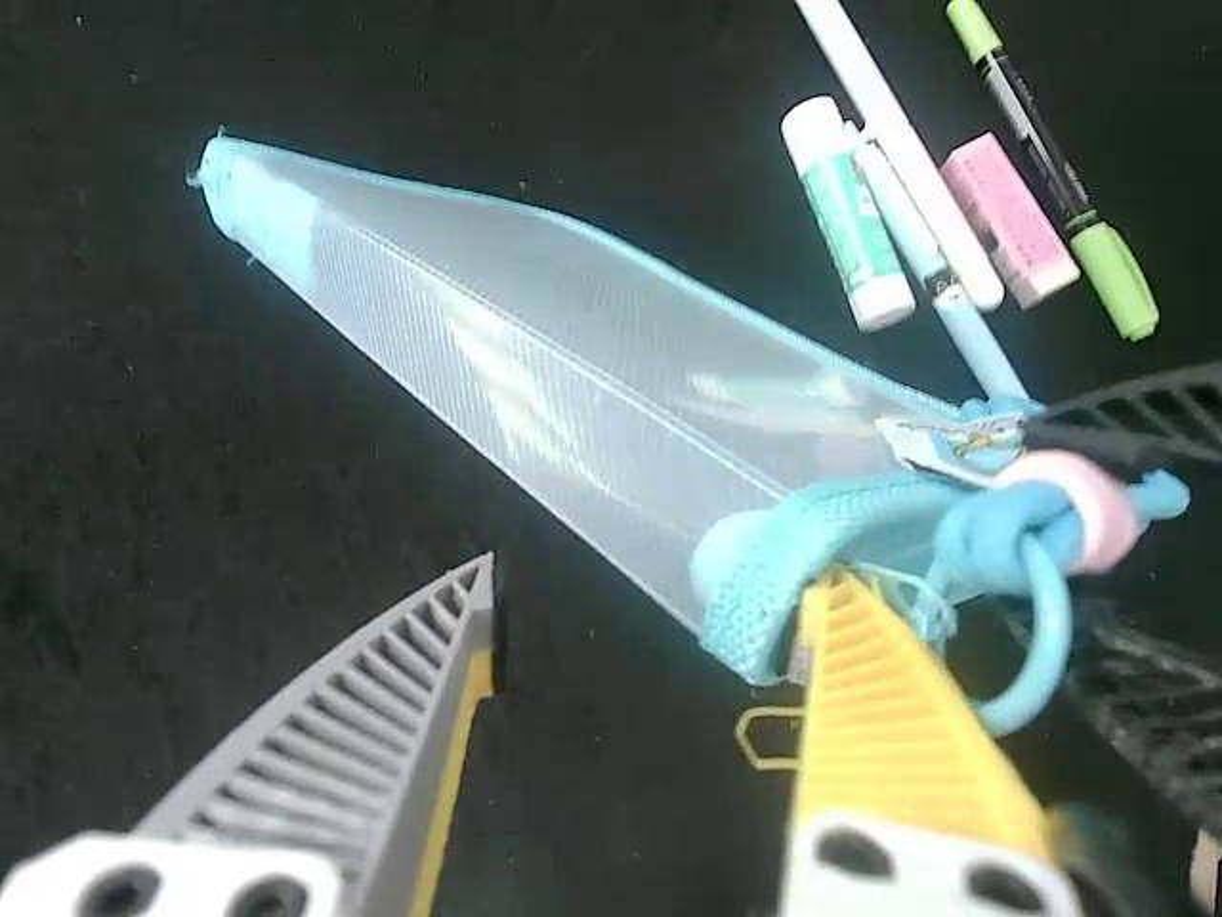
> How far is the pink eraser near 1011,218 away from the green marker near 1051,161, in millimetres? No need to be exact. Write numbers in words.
twenty-six millimetres
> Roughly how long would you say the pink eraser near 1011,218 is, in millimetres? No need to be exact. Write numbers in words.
fifty-two millimetres
